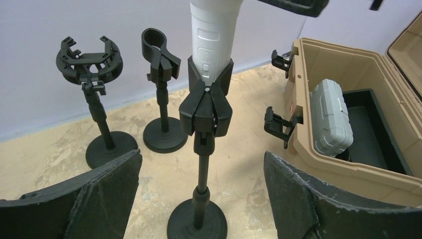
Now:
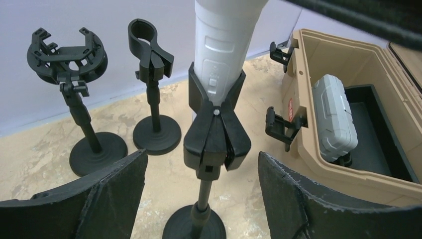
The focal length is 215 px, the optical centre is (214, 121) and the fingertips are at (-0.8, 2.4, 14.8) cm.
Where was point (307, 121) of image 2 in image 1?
[303, 119]
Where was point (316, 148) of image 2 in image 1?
[310, 142]
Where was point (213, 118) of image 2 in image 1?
[204, 93]
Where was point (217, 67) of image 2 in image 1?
[208, 54]
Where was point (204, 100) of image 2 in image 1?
[198, 80]
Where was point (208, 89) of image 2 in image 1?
[203, 74]
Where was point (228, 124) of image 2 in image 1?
[215, 97]
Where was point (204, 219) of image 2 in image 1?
[204, 202]
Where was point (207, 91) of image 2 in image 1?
[202, 75]
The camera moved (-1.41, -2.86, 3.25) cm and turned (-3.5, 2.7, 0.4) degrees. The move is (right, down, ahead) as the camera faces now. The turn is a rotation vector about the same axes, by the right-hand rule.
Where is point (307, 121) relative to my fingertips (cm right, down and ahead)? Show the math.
Match in image 1: (303, 119)
Lens distortion: small
Corrected for the turn = (303, 119) rotated by (3.5, -2.7, -0.4) degrees = (291, 105)
Parallax in x = 291 - 307 = -16 px
Pixels from centre = 291 - 214 = 77 px
Depth = (focal length × move right - pixels from centre × move ahead) / parallax = (215 × (-1.41) - 77 × 3.25) / (-16) = (-303.15 - 250.25) / (-16) = -553.4 / (-16) = 34.6 cm
Right of the camera ≈ 15.2 cm
Down from the camera ≈ 0.1 cm
Offset = (right, down, depth) - fingertips = (15.2, 0.1, 34.6) - (-0.8, 2.4, 14.8) = (16.0, -2.3, 19.8) cm
If I closed now, would that point be between the fingertips? no
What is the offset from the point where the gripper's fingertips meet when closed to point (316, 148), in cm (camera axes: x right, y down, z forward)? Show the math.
Match in image 1: (310, 142)
Lens distortion: small
Corrected for the turn = (310, 142) rotated by (3.5, -2.7, -0.4) degrees = (298, 128)
Parallax in y = 128 - 148 = -20 px
Pixels from centre = 128 - 121 = 7 px
Depth = (focal length × move down - pixels from centre × move ahead) / parallax = (215 × (-2.86) - 7 × 3.25) / (-20) = (-614.9 - 22.75) / (-20) = -637.65 / (-20) = 31.9 cm
Right of the camera ≈ 15.3 cm
Down from the camera ≈ 4.1 cm
Offset = (right, down, depth) - fingertips = (15.3, 4.1, 31.9) - (-0.8, 2.4, 14.8) = (16.1, 1.7, 17.1) cm
If I closed now, would that point be between the fingertips? no
